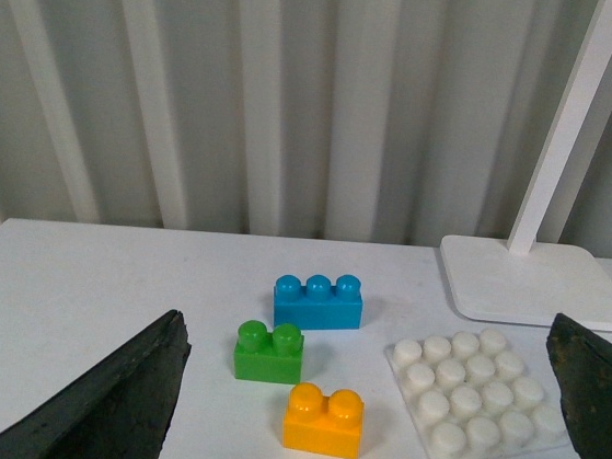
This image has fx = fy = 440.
**Pixel (x=599, y=302) is how far from the camera (mm)?**
Approximately 532 mm.

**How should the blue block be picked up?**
Grip it gently by its flat sides, below the rounded bumps on top.

**how about the yellow block located at (x=323, y=420), is it farther than 500 mm from the camera**
No.

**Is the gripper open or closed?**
It is open.

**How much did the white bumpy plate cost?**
I can't tell its price from the photo.

**Guess how far pixel (x=138, y=115) is from the lens. Answer in mm.**
Approximately 647 mm.

